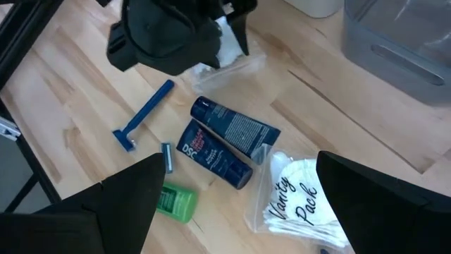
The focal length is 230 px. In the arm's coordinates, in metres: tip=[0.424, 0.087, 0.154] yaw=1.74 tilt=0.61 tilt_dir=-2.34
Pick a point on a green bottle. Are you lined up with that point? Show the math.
Green bottle: at (177, 202)
Going straight down, the gripper lands at: (286, 159)
Error right in the picture ≈ -0.120 m
Error up in the picture ≈ -0.050 m
Picture right, in the arm's axes = (cos(yaw), sin(yaw)) = (cos(1.74), sin(1.74)) = (-0.168, 0.986)
Picture up, in the arm's axes = (-sin(yaw), cos(yaw)) = (-0.986, -0.168)
Move = error right × picture right + error up × picture up = -0.120 × (-0.168, 0.986) + (-0.050) × (-0.986, -0.168) = (0.069, -0.110) m
Target = tip + move = (0.424, 0.087) + (0.069, -0.110) = (0.493, -0.023) m
Distance to move = √(0.069² + (-0.110)²) = 0.130 m
Lined up (within 0.02 m)? 0.130 ≥ 0.02, so no
